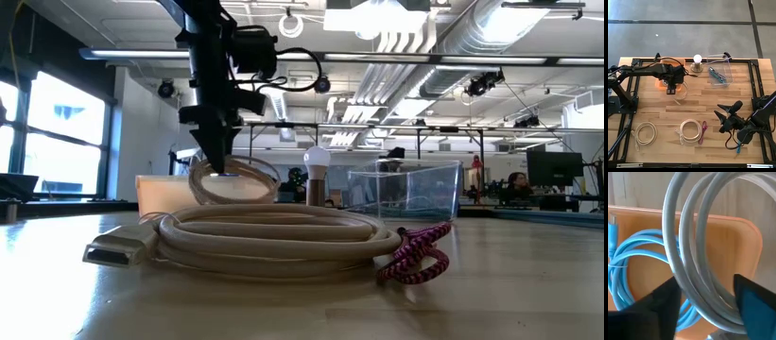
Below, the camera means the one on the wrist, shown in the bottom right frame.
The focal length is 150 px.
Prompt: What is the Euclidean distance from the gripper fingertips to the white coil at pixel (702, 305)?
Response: 2.0 centimetres.

